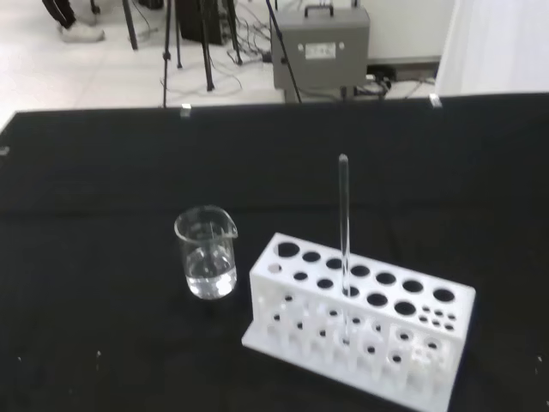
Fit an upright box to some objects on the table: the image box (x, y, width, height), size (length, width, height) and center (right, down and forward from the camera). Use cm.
- glass beaker: [174, 206, 64, 94]; [6.9, 6.9, 9.9]; [-8.2, 5.9, 65.8] cm

